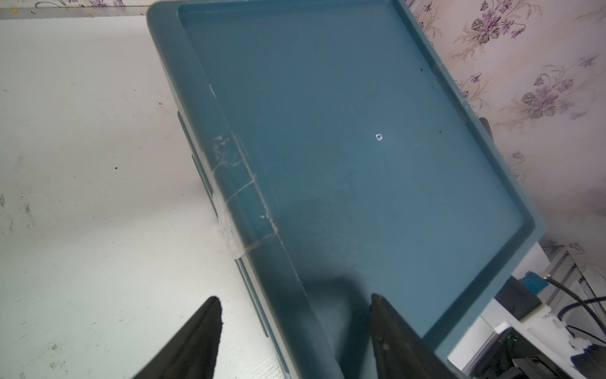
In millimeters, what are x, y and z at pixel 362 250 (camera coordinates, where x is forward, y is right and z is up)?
(104, 31, -29)

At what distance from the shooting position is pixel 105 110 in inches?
11.56

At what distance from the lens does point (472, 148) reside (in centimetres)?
15.6

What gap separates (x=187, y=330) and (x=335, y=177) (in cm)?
8.5

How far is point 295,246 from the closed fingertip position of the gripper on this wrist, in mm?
27

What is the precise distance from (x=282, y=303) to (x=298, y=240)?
0.95 inches

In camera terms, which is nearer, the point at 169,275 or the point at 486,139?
the point at 486,139

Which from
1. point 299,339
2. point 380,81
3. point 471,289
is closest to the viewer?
point 299,339

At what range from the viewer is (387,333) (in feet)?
0.260

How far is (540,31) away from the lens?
460mm

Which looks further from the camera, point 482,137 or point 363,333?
point 482,137

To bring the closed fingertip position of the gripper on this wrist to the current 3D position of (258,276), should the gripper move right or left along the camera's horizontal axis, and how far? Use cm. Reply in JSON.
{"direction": "left", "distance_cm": 1.7}

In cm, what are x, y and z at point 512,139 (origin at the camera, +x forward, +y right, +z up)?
(54.9, 55.1, 11.6)

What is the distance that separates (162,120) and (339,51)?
287 millimetres

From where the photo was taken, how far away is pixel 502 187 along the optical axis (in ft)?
0.505

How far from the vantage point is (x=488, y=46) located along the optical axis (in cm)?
53.5

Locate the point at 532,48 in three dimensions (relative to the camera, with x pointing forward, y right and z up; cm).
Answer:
(47.6, 52.4, 29.2)

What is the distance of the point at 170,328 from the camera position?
250 millimetres

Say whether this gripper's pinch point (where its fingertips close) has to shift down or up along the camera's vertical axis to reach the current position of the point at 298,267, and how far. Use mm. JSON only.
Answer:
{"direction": "up", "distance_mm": 19}

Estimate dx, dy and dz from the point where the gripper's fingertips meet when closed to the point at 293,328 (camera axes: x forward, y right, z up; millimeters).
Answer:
(-12, -2, -1)

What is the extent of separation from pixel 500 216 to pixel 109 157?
413mm

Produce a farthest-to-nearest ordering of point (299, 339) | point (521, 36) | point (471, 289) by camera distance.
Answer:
point (521, 36)
point (471, 289)
point (299, 339)

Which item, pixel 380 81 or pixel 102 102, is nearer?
pixel 380 81

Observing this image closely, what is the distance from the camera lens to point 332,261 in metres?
0.097

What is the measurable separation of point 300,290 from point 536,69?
728mm

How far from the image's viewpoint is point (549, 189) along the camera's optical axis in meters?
0.520

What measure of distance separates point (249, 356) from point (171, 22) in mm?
318
